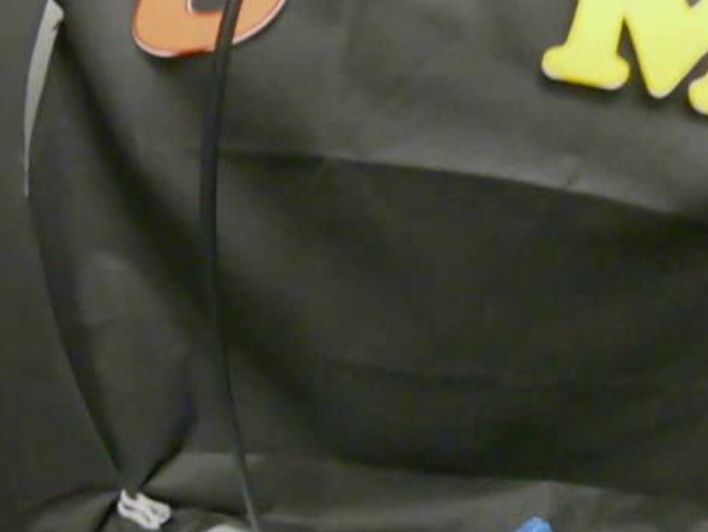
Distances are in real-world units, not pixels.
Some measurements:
point (513,113) → point (468,102) length: 2 inches
measured depth of point (497,284): 23 inches
depth at point (149,217): 27 inches
real distance point (149,217) to point (308,102): 12 inches
more remote of point (75,340) and point (468,102): Point (75,340)
measured depth of point (332,78): 22 inches
